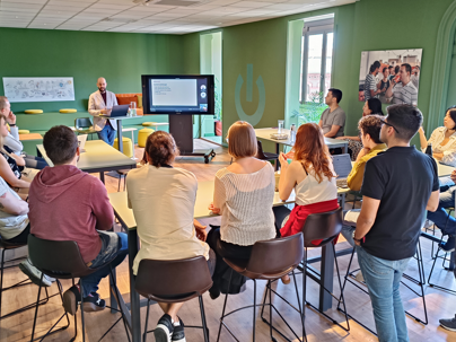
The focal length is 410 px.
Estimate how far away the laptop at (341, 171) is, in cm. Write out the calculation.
Endpoints: (338, 154), (344, 187)
True size ≈ 27.7 cm
Apparent size = √((344 − 338)² + (187 − 154)²) = 34 px
Depth = focal length × true size / apparent size = 410 × 27.7 / 34 = 334.0 cm
